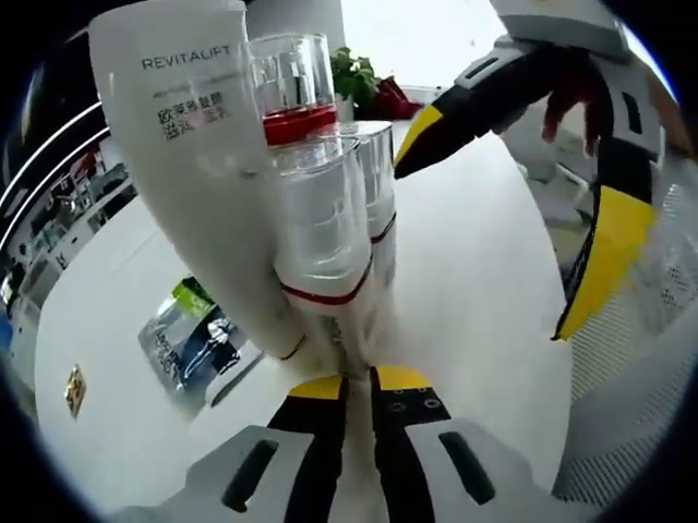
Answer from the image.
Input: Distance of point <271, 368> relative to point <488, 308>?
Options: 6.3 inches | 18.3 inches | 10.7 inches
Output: 6.3 inches
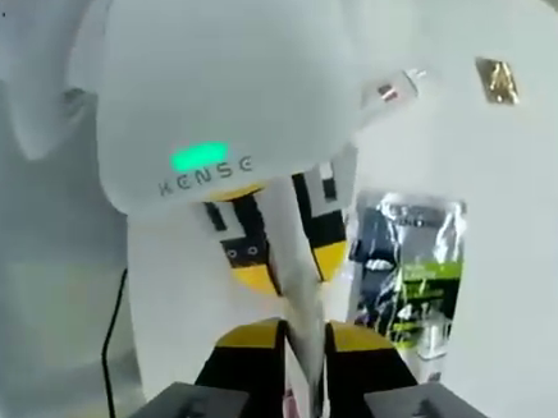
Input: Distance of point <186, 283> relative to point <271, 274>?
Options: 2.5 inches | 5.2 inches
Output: 5.2 inches
